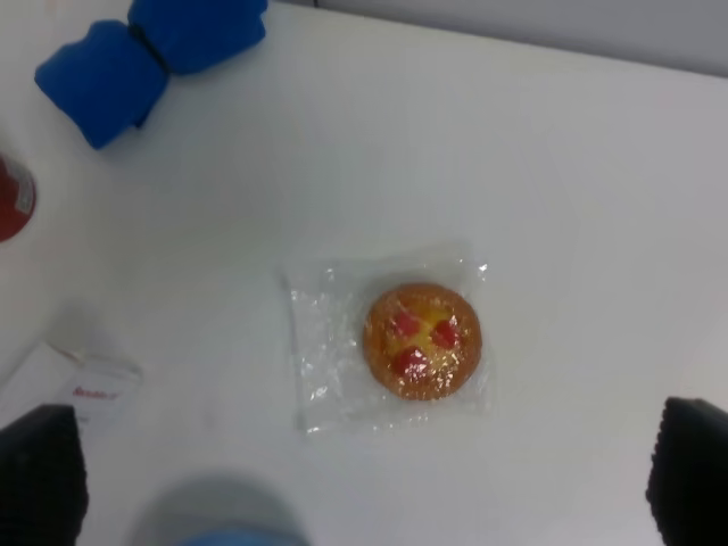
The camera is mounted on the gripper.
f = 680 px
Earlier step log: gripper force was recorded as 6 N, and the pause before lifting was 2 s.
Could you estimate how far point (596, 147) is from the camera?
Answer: 18.4 inches
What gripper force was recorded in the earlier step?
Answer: 6 N
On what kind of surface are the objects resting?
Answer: A plain white surface
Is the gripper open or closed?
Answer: Open
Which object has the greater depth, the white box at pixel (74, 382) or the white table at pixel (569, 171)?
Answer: the white table
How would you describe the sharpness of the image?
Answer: Slightly soft
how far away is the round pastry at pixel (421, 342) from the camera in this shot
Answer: 16.2 inches
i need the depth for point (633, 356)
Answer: 17.1 inches
